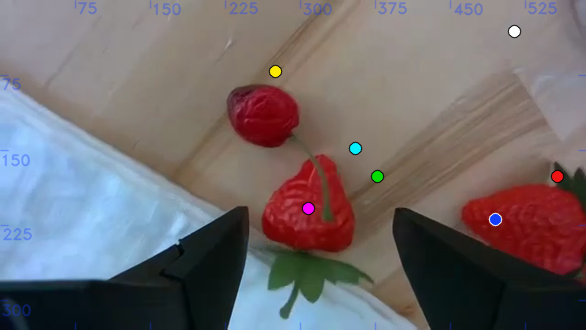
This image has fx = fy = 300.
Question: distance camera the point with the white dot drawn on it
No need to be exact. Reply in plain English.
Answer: Roughly 0.10 m.

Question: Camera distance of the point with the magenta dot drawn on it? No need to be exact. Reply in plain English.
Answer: Its depth is about 0.10 m.

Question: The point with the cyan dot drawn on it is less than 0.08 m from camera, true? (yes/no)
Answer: no

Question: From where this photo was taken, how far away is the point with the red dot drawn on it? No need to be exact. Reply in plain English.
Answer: Around 0.12 m.

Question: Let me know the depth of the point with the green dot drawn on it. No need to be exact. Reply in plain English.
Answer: Somewhere near 0.12 m.

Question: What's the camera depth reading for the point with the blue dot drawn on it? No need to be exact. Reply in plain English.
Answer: It's roughly 0.11 m from the lens.

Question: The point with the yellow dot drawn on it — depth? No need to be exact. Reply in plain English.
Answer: Roughly 0.10 m from the viewpoint.

